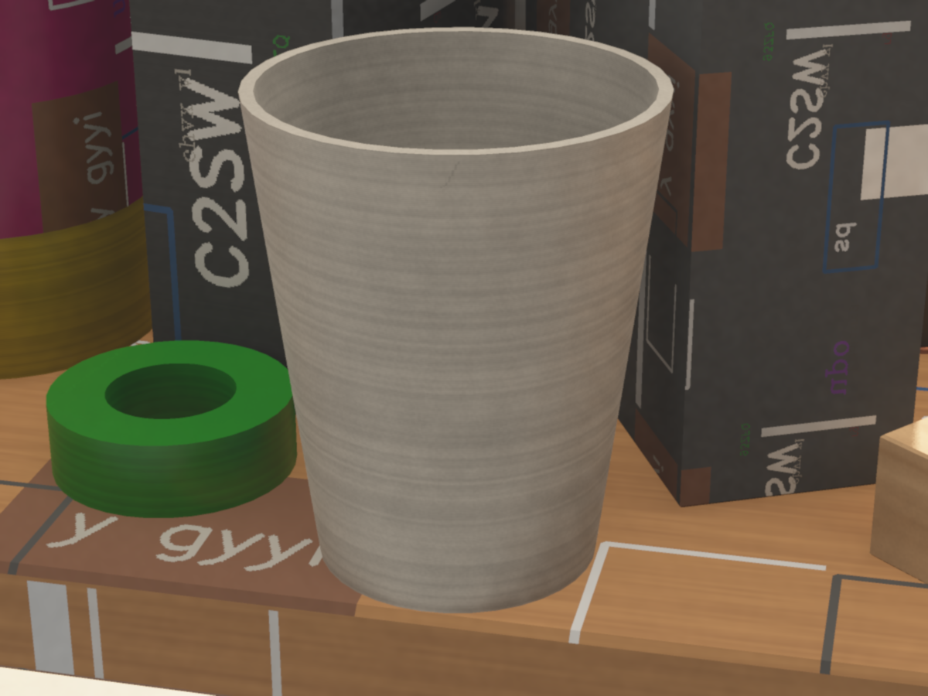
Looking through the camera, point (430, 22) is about 0.536 m away.
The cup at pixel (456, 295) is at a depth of 0.403 m.
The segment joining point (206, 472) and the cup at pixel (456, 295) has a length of 0.105 m.
